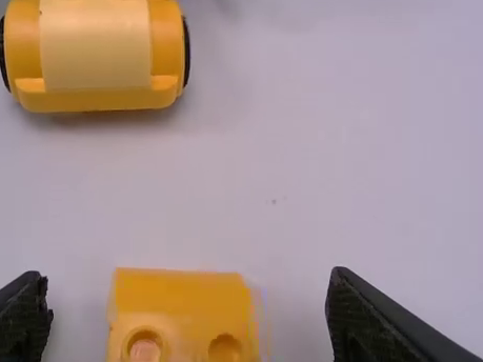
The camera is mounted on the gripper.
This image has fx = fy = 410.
depth of the yellow block at <184, 326> ... 0.09 m.
